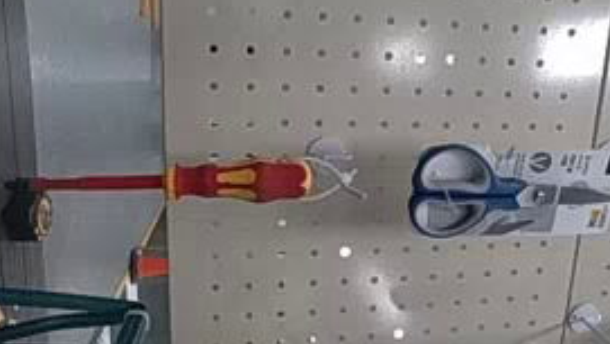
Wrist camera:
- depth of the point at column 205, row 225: 418 mm
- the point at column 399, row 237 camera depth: 449 mm
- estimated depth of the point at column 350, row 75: 411 mm
